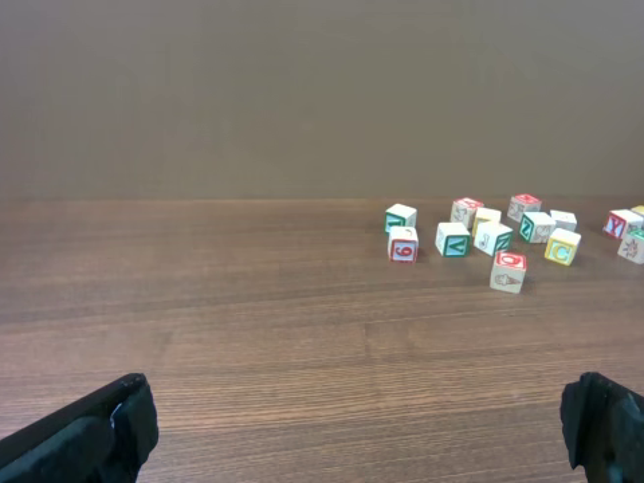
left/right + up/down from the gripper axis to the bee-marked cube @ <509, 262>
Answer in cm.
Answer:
14.5 centimetres to the right, then 14.1 centimetres down
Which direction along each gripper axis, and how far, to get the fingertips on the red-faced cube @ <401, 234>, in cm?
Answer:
3.8 centimetres to the right, then 13.3 centimetres down, then 37.0 centimetres forward
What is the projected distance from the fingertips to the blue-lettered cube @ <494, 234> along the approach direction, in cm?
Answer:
About 39.0 centimetres
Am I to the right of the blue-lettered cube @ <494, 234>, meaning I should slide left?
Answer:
No
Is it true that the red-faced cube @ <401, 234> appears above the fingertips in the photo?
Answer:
Yes
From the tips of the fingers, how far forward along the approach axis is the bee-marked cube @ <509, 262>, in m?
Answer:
About 0.320 metres
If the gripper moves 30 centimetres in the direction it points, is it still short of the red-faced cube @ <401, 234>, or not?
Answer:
Yes
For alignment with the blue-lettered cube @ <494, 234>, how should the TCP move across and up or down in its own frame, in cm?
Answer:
14.8 centimetres to the right, then 14.2 centimetres down
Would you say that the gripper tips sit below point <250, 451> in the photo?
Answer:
No
